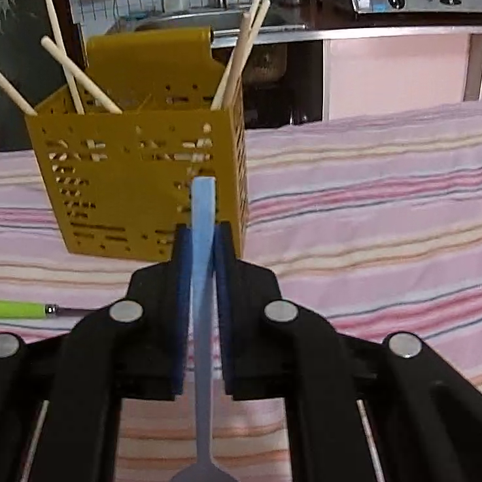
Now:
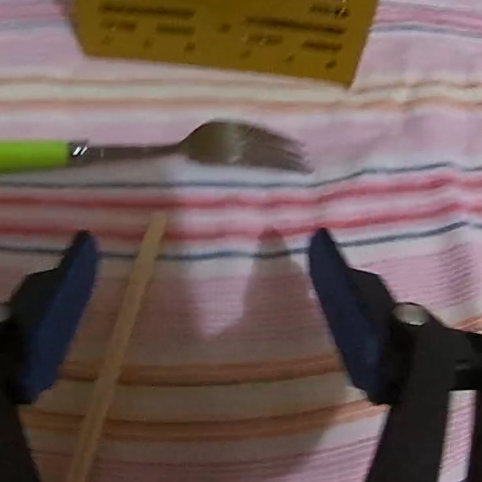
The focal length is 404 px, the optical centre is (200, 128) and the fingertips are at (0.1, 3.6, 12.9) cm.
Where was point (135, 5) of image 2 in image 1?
[90, 223]
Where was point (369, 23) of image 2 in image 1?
[236, 227]
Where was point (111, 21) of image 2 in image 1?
[79, 232]
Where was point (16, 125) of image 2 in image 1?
[22, 293]
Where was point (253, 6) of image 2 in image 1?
[157, 223]
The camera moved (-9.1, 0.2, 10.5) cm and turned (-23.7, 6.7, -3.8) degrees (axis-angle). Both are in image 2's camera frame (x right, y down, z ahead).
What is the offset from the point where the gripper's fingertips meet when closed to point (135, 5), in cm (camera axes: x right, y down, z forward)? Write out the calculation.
In image 1: (90, 223)
Lens distortion: small
Without the rotation = (90, 223) rotated by (23.7, -6.7, 3.8) degrees = (37, 44)
Shift in x = 37 - 135 = -98 px
Pixels from centre = 37 - 200 = -163 px
Depth = (focal length * move right - pixels from centre * move ahead) / shift = (404 * (-9.1) - (-163) * 10.5) / (-98) = (-3676.4 - (-1711.5)) / (-98) = -1964.9 / (-98) = 20.1 cm
Right of the camera ~ -3.3 cm
Down from the camera ~ -6.4 cm
From the fingertips = (right, down, depth) - fingertips = (-3.3, -6.4, 20.1) - (0.1, 3.6, 12.9) = (-3.4, -10.0, 7.2) cm
Would closing now pinch that exact spot? no
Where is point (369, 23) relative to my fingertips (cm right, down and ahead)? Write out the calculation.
In image 1: (236, 227)
Lens distortion: too large to triangulate
Depth by eye ~ 18.0 cm
Right of the camera ~ 8.3 cm
Down from the camera ~ -5.2 cm
From the fingertips = (right, down, depth) - fingertips = (8.3, -5.2, 18.0) - (0.1, 3.6, 12.9) = (8.2, -8.8, 5.1) cm
Would closing now pinch that exact spot? no
